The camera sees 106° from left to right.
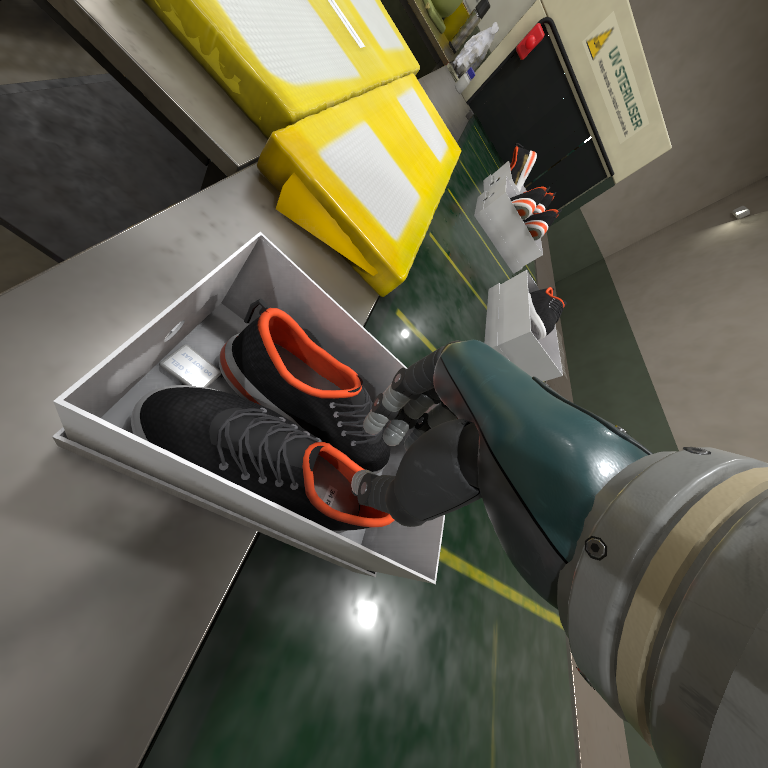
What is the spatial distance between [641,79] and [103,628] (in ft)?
7.917

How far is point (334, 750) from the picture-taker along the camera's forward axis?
257mm

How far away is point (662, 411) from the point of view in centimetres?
283.5

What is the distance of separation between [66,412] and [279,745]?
301 mm

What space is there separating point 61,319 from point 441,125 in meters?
1.107

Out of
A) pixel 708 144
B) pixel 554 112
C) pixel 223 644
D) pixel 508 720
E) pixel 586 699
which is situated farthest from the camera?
pixel 708 144

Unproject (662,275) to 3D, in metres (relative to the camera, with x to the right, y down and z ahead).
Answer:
(3.626, -1.413, 3.765)

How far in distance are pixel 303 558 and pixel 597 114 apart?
2275mm

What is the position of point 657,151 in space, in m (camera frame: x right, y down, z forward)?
(1.432, -1.217, 1.514)

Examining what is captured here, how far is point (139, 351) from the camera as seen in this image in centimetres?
17.6

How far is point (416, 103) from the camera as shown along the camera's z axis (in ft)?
2.629

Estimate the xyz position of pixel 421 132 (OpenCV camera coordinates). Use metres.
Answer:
(0.098, -0.658, 0.757)

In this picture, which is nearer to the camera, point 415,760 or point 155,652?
point 155,652

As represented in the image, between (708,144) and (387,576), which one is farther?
(708,144)

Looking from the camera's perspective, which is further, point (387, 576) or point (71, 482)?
point (387, 576)

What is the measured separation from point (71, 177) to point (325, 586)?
111.4 cm

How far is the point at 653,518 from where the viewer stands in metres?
0.051

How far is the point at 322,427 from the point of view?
27.7 centimetres

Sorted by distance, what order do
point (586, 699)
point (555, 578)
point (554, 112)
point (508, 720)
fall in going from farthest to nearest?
1. point (554, 112)
2. point (586, 699)
3. point (508, 720)
4. point (555, 578)

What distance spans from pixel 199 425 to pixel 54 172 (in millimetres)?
1003

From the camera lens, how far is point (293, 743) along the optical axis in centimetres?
23.9

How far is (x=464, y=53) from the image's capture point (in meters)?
1.582

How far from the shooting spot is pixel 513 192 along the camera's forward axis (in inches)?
43.36
